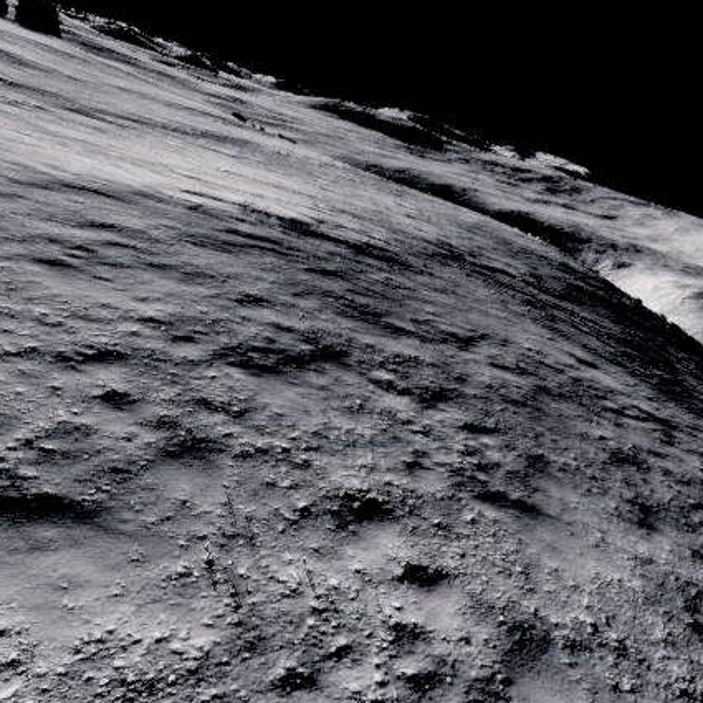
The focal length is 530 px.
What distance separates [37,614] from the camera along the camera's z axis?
4.04m

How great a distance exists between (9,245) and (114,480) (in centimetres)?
631

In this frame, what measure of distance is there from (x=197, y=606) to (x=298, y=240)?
13.3m

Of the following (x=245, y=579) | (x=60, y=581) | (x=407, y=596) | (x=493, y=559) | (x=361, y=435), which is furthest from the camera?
(x=361, y=435)

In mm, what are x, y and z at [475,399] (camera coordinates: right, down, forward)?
(2515, 955, 10648)

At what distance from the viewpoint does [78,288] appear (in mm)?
8832

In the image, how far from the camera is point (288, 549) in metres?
5.43

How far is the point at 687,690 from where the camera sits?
569 cm

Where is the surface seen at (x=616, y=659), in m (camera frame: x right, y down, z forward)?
(2.84, 3.29, 5.69)

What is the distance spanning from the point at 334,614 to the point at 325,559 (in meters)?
0.64

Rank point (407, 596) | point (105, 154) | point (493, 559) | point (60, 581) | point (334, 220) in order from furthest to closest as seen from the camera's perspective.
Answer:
1. point (334, 220)
2. point (105, 154)
3. point (493, 559)
4. point (407, 596)
5. point (60, 581)

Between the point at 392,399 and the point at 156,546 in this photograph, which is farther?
the point at 392,399

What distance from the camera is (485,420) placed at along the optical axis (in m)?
9.91

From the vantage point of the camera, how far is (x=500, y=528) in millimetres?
6990

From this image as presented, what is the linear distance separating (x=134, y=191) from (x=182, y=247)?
455 cm

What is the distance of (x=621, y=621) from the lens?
628cm

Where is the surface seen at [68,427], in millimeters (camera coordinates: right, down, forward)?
(-3077, 822, 5873)

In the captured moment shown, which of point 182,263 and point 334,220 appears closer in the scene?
point 182,263

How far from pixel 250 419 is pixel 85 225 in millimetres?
7217

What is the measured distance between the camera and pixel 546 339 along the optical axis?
17.7 meters

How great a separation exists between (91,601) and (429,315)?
11.8 metres

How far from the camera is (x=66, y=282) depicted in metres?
8.91

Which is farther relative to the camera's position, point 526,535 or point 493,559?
point 526,535
